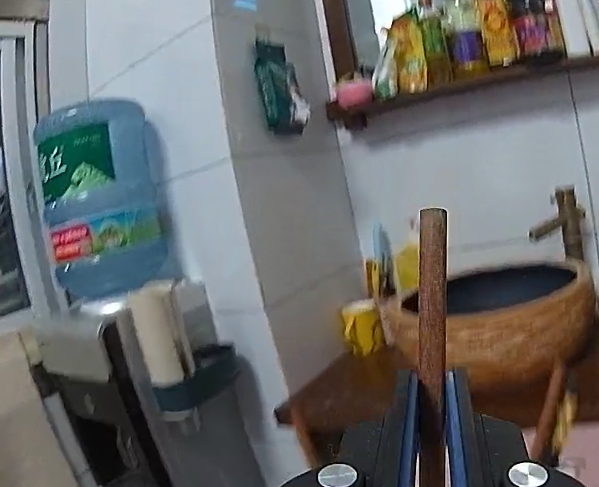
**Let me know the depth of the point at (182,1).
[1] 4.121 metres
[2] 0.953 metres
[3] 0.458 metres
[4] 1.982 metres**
2

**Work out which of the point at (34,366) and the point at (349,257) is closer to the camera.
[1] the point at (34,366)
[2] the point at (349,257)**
1

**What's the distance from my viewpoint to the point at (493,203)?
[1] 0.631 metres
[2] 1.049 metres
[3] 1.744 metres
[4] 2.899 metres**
2

